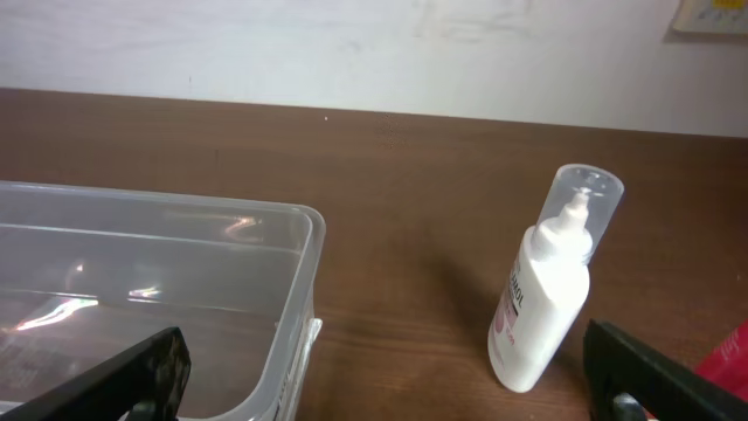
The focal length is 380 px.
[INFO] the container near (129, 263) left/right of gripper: left
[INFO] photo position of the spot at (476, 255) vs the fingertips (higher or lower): higher
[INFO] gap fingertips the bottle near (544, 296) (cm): 13
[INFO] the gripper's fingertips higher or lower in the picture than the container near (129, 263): lower
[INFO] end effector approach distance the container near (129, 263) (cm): 15
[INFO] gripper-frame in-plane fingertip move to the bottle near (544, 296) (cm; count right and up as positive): (9, -5)
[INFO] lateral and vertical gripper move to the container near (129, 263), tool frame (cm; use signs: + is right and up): (-17, -7)
